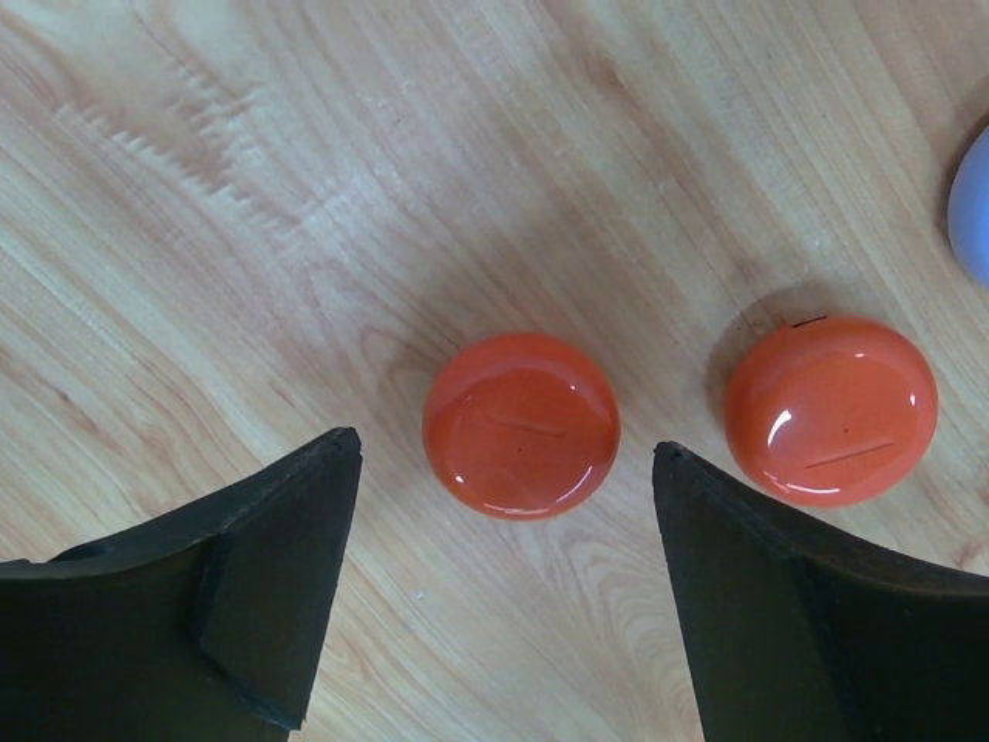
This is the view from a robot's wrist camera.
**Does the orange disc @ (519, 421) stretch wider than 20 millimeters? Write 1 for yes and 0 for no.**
1

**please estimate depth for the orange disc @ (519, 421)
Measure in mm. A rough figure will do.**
From the lens, the orange disc @ (519, 421) is about 143 millimeters away.

